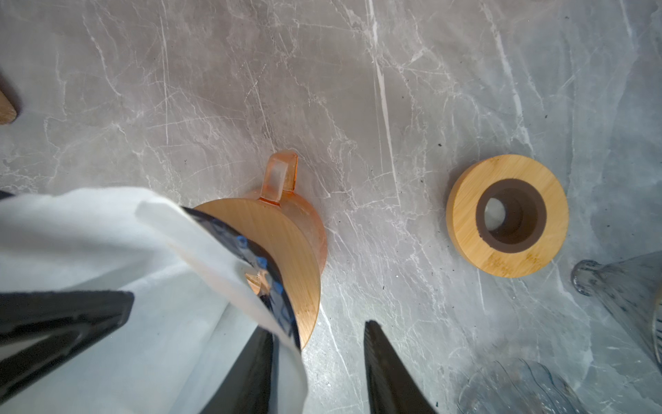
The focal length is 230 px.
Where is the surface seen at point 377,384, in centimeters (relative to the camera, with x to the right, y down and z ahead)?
(1.8, 5.6, 7.5)

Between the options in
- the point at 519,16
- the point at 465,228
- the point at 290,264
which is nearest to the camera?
the point at 290,264

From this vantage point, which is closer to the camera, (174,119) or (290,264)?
(290,264)

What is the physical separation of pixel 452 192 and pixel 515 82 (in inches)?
4.86

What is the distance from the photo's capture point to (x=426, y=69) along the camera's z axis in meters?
0.227

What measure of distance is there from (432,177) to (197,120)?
0.239 metres

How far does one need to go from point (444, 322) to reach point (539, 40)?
0.272m

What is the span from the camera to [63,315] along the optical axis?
68mm

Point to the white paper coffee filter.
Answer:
[107, 243]

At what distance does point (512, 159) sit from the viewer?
0.200m

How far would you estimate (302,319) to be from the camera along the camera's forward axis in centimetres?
13.0

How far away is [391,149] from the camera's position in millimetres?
228

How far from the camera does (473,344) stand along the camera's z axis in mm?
228

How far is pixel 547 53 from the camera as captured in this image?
0.736 ft

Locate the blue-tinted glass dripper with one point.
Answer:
(272,286)

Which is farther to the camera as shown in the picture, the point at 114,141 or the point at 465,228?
the point at 114,141

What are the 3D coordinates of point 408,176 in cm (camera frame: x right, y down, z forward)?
(8.3, -2.2, 22.8)

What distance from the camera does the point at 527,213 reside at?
206 mm

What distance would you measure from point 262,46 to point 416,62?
0.152m

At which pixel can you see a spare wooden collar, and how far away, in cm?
(507,215), 22.4 cm
